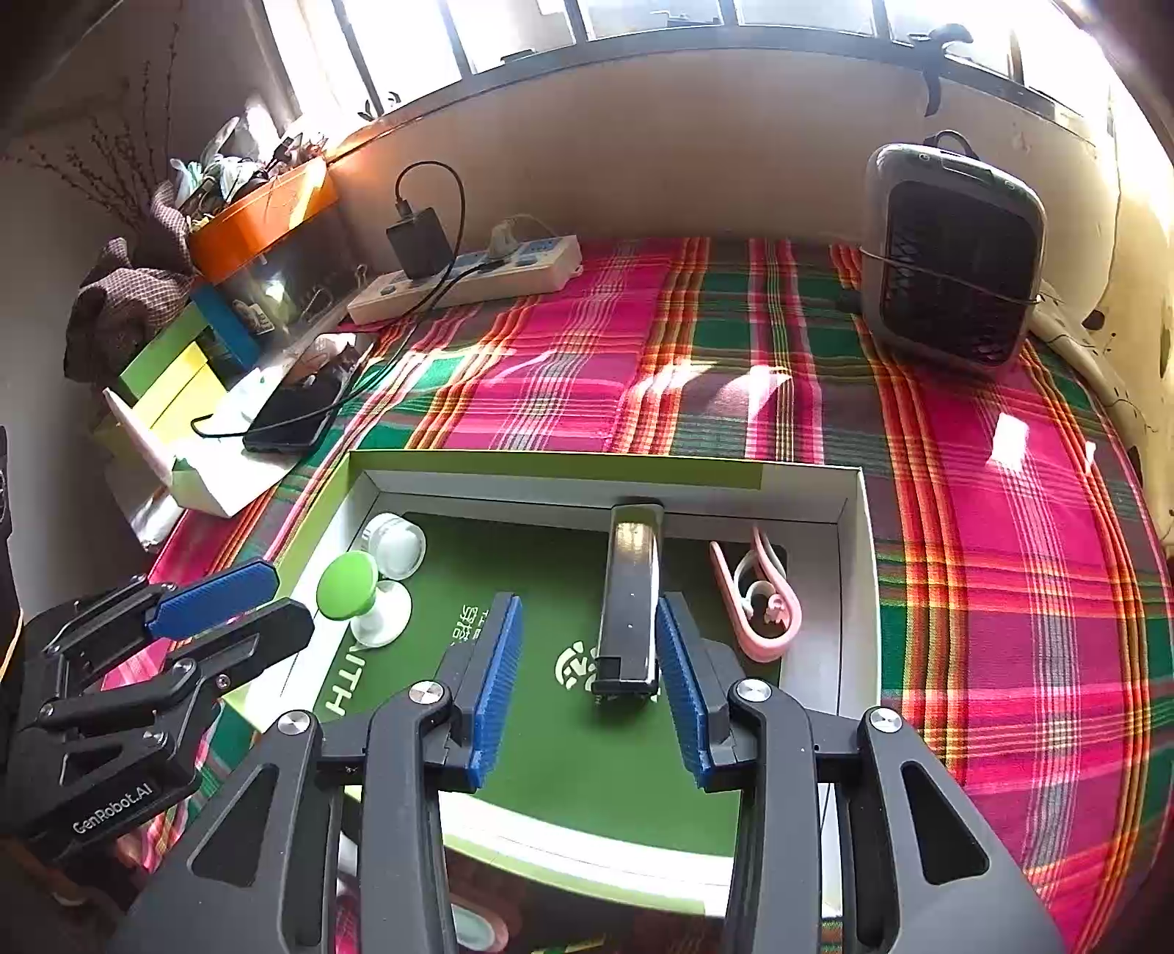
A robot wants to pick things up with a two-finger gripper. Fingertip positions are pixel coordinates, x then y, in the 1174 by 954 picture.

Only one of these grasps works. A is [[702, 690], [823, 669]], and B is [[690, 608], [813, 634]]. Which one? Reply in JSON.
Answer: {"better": "B", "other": "slips"}

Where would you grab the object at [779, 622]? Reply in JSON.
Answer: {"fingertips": [[696, 619], [807, 586]]}

